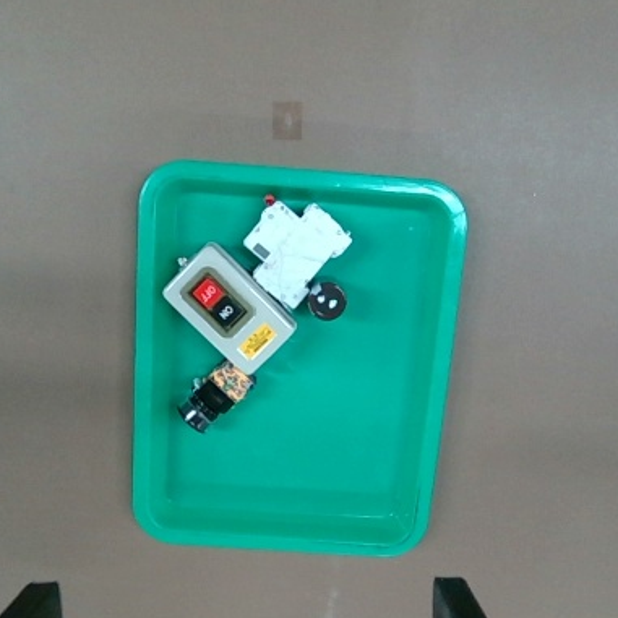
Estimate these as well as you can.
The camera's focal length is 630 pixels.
As the camera sees it, how much left or right, up or down, and forward or back does the yellow sticker at (258, 339) need to travel to get to the red button at (208, 291)?
Options: right by 4 cm, up by 4 cm, back by 1 cm | left by 4 cm, up by 4 cm, back by 1 cm | left by 4 cm, down by 4 cm, back by 1 cm | right by 4 cm, down by 4 cm, back by 1 cm
left by 4 cm, up by 4 cm, back by 1 cm
Which is it in the photo: is the green tray at (320, 464) up or down from the yellow sticker?
Options: down | up
down
Which way along the image's horizontal axis does the red button need to go to meet the green tray at (320, 464)? Reply with left or right.
Options: left | right
right
In terms of width, is the green tray at (320, 464) smaller than 56 cm?
Options: Yes | No
Yes
